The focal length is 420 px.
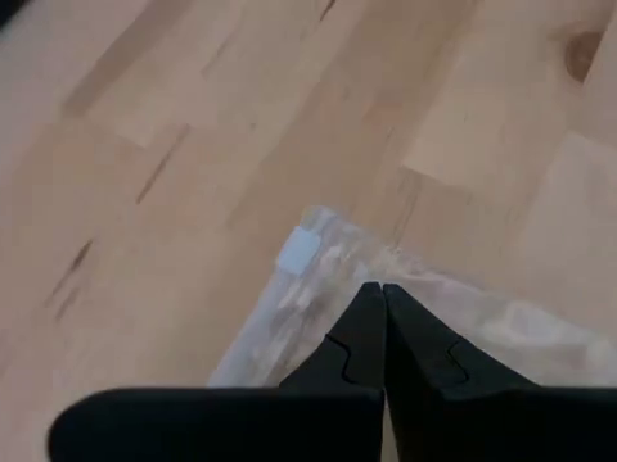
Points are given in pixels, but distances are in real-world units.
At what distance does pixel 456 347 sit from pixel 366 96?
0.352 ft

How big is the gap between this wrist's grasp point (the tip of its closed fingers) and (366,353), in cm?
4.2

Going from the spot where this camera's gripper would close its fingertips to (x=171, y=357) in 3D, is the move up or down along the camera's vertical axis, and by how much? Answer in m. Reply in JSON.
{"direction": "down", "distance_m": 0.018}

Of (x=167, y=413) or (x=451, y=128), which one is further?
(x=451, y=128)

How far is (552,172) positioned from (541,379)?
0.065 meters

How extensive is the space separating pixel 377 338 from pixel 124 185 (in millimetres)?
117

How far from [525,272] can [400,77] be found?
82 mm

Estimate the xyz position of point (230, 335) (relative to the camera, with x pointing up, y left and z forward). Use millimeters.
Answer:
(-32, 23, 128)

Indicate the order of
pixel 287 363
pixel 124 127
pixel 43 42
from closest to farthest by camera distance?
pixel 287 363 < pixel 124 127 < pixel 43 42

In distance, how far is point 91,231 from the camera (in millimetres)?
149

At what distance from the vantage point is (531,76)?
0.143m

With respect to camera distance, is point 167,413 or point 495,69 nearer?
point 167,413

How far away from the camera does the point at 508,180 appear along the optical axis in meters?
0.130

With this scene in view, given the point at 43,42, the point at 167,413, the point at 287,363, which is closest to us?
the point at 167,413

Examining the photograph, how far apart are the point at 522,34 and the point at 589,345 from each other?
0.373 ft

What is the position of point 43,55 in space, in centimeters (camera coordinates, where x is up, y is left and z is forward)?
(7.4, 11.1, 18.4)

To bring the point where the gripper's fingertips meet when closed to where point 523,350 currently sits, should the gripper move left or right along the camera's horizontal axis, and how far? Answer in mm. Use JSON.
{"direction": "right", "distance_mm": 40}

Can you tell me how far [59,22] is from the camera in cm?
19.1

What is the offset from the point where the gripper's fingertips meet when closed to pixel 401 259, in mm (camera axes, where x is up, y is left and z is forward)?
(11, -9, 19)

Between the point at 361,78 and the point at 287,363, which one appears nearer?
the point at 287,363

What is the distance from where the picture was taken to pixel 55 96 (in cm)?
17.5

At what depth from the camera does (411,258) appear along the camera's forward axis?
0.416 feet

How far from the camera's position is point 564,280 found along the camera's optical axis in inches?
4.58

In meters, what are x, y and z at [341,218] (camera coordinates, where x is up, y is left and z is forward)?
(0.004, -0.011, 0.135)

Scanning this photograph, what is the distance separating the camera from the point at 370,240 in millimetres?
131

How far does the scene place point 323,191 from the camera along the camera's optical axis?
0.140 meters
